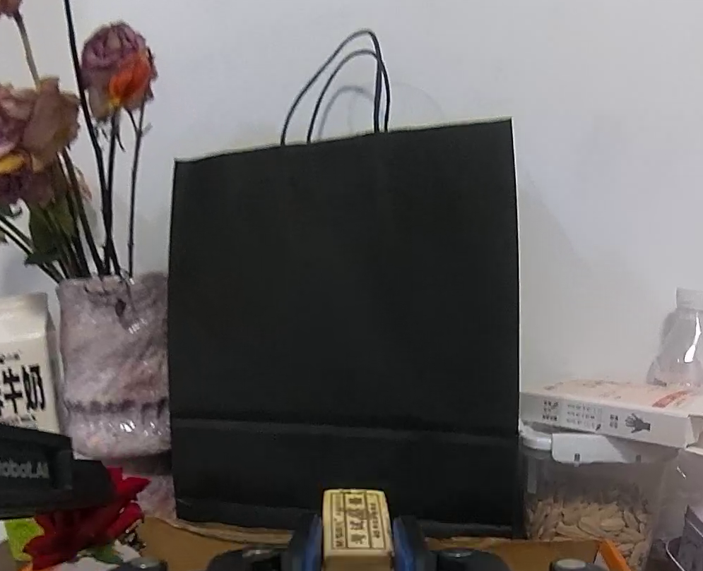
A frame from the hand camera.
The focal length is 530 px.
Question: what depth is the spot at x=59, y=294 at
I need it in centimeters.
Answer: 40.0 centimeters

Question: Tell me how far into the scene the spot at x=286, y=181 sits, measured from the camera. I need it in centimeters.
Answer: 36.6 centimeters

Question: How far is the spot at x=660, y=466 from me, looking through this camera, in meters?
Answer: 0.294 meters

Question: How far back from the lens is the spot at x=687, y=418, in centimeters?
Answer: 25.4 centimeters

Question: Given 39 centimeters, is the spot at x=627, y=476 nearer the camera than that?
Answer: yes

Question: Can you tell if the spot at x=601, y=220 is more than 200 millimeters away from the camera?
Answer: yes

